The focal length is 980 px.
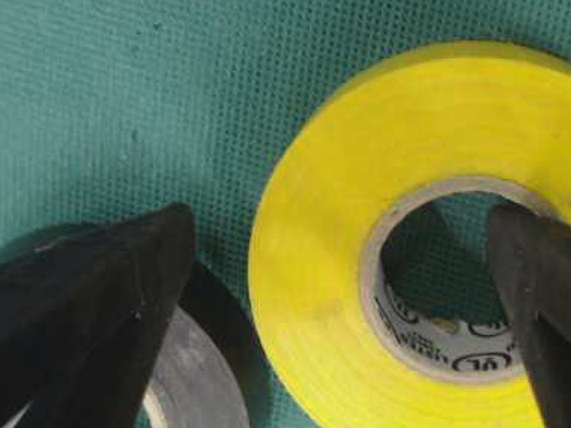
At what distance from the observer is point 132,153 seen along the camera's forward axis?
178 millimetres

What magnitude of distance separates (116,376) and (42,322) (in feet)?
0.096

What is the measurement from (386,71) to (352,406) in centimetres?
5.8

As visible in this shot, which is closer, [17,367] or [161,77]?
[17,367]

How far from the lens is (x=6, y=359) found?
0.095m

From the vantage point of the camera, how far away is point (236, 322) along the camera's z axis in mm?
181

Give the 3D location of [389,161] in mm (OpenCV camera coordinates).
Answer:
(16, -8, 152)

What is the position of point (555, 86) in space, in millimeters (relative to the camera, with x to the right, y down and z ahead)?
(41, -19, 144)

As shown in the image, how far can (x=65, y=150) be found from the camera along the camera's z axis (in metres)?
0.180

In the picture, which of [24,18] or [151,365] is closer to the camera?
[151,365]

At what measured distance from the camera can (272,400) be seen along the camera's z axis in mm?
190

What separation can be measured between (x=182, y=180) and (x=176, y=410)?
1.61 inches

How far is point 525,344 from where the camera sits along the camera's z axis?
141mm

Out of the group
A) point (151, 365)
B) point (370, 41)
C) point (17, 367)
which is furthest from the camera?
point (370, 41)

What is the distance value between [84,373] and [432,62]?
0.221ft

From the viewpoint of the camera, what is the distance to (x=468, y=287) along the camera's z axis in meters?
0.176

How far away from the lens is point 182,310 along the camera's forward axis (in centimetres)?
17.0

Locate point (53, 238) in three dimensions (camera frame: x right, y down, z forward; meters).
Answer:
(-0.042, 0.004, 0.180)

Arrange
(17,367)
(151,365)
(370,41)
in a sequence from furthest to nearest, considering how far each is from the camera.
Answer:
(370,41)
(151,365)
(17,367)

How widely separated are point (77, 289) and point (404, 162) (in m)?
0.060

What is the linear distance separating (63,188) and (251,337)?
1.74 inches

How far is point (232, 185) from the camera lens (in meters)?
0.176

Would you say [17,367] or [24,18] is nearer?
[17,367]
